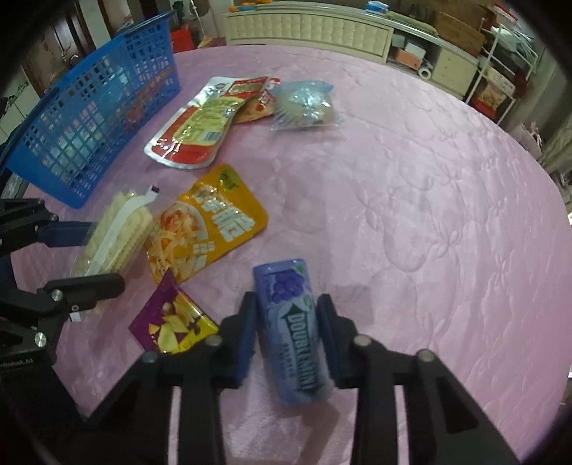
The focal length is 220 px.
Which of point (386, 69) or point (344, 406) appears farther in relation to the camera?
point (386, 69)

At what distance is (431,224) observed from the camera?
0.130 m

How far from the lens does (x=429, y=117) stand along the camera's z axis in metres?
0.179

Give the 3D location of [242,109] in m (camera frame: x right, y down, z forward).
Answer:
(-0.041, -0.121, 0.169)

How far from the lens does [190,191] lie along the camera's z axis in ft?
0.450

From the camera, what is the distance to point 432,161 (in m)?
0.152

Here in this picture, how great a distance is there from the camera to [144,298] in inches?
4.47

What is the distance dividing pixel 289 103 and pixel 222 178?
0.286 ft

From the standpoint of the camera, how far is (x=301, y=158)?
0.150 m

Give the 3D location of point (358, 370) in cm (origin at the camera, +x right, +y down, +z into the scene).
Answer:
(2.4, 4.3, 6.1)

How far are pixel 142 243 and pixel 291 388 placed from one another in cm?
10.6

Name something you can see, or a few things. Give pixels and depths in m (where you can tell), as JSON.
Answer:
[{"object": "cream tufted cabinet", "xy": [311, 26]}, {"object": "blue Doublemint gum box", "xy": [294, 332], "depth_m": 0.090}, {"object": "white wire rack", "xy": [501, 68]}, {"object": "quilted pink cloth", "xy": [410, 186], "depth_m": 0.141}]

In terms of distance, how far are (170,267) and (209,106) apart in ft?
0.508

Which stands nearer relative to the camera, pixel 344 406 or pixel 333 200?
pixel 344 406

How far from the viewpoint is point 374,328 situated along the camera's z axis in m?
0.107

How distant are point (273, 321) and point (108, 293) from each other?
9.2cm

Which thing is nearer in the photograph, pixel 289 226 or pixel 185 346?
pixel 185 346

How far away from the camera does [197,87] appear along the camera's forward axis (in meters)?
0.204
